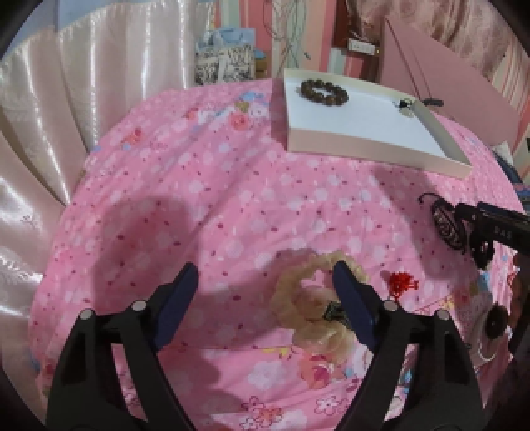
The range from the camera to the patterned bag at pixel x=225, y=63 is forty-eight centimetres.
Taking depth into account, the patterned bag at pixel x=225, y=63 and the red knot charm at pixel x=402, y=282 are sixty-five centimetres apart.
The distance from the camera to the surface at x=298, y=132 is twenty-one centimetres.
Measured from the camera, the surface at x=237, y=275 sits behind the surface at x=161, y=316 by nine centimetres.
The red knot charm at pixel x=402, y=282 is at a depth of fourteen centimetres.
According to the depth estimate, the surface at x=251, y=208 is eighteen centimetres from the camera.
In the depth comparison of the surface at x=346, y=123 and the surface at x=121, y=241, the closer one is the surface at x=121, y=241.
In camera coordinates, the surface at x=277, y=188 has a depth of twenty centimetres.
